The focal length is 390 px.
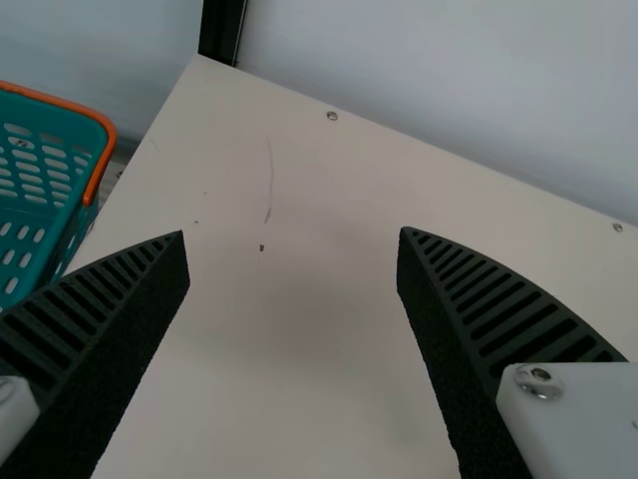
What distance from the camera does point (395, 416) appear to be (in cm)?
29.8

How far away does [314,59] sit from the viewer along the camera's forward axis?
0.469 meters

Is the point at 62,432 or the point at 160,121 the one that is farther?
the point at 160,121

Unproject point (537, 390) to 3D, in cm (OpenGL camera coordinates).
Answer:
(3.5, -2.5, -6.2)

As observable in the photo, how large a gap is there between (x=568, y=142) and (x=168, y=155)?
52.6cm

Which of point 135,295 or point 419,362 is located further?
point 419,362

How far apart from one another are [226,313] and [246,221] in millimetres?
87

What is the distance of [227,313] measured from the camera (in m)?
0.294

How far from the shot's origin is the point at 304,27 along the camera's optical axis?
1.436 ft

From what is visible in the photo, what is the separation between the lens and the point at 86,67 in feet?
1.665

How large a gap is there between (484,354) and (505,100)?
0.506m

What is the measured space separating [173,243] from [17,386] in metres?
0.064

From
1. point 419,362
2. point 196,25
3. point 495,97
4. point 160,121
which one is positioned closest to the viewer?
point 419,362

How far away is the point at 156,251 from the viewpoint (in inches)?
4.57

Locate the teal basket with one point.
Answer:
(54, 189)

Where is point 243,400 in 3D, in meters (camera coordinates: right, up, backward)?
(-0.052, -0.115, -0.267)

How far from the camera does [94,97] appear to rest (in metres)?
0.546

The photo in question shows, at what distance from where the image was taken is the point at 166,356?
26.3cm
